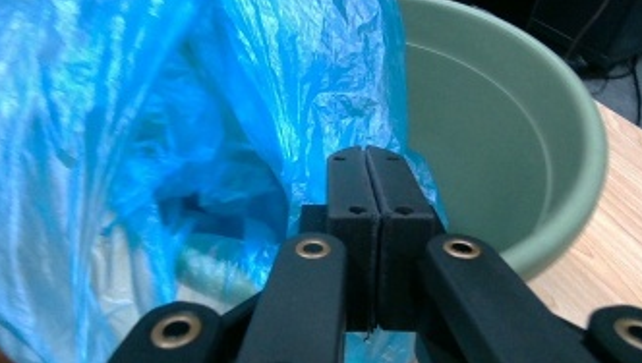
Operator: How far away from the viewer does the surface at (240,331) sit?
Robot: 2.6 inches
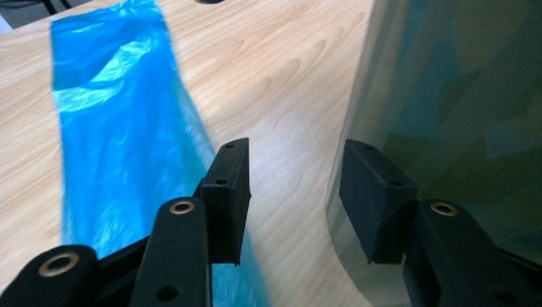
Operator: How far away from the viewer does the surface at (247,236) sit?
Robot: 7.4 inches
